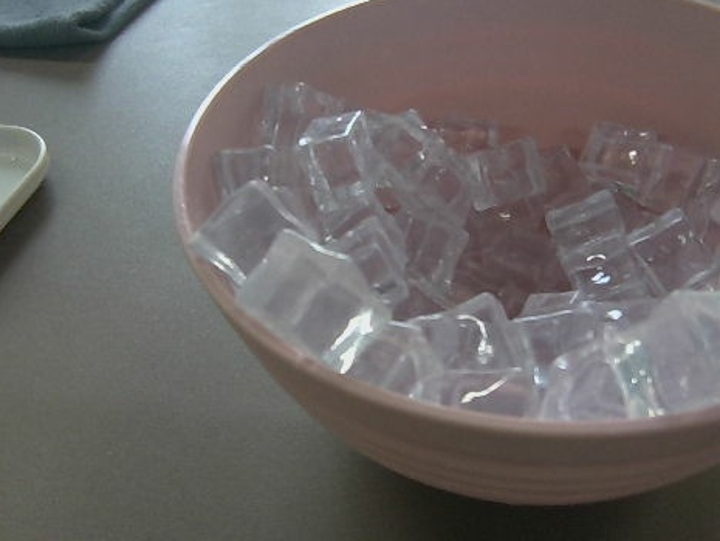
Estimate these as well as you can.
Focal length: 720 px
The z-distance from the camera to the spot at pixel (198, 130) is two hundred thirteen millimetres.
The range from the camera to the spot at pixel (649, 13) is two hundred fifty millimetres.
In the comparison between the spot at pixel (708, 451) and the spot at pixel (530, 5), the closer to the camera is the spot at pixel (708, 451).
